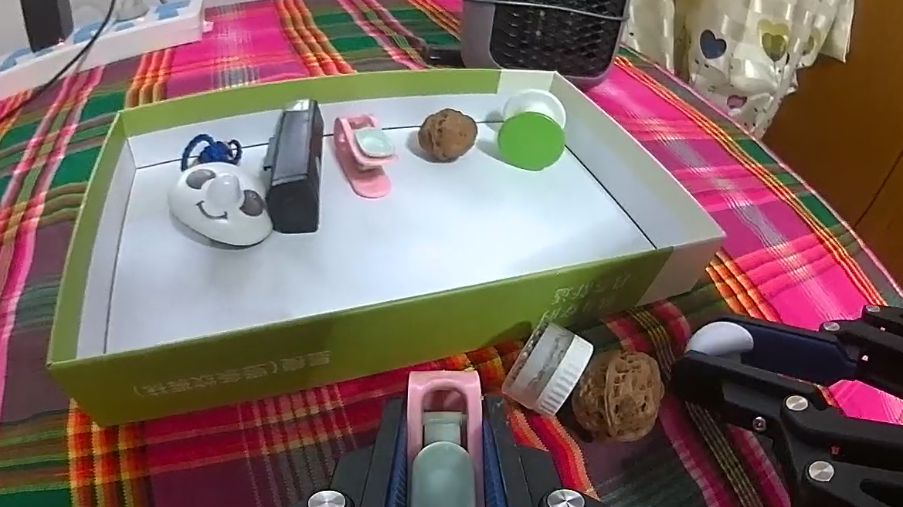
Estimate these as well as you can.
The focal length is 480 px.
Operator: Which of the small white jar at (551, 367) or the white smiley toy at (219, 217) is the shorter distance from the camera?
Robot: The closer one is the small white jar.
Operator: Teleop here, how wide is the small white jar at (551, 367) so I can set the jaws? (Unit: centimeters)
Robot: Somewhere near 1.9 centimeters.
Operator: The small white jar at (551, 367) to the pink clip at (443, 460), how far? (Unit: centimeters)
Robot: I get 4.6 centimeters.
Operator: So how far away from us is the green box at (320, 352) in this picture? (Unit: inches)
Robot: 5.0 inches or so.
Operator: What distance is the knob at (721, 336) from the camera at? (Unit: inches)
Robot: Around 5.6 inches.
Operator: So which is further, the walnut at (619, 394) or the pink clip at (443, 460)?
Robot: Probably the walnut.
